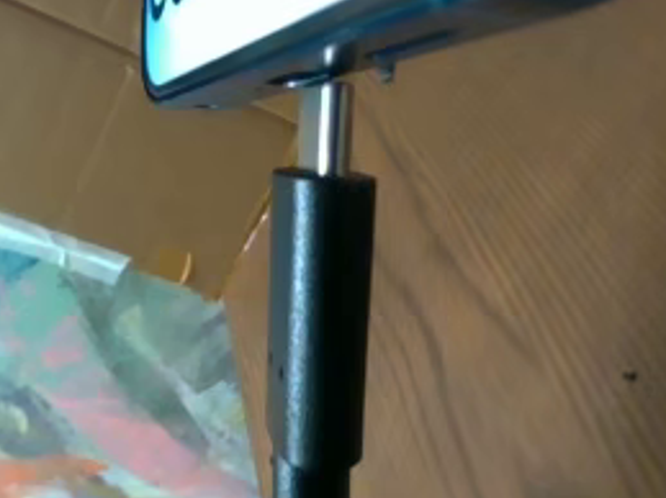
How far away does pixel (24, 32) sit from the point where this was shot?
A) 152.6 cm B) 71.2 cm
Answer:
B) 71.2 cm
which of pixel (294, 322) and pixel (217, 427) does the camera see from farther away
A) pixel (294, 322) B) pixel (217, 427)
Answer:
B) pixel (217, 427)
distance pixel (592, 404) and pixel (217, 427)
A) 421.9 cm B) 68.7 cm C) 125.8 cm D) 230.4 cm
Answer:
B) 68.7 cm
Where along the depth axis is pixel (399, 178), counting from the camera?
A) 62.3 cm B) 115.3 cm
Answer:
A) 62.3 cm
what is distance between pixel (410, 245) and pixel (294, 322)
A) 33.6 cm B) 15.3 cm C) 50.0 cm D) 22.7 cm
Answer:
C) 50.0 cm
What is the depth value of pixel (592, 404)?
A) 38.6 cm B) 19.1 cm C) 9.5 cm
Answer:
A) 38.6 cm
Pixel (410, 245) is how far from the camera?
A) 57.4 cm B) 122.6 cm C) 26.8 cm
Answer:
A) 57.4 cm
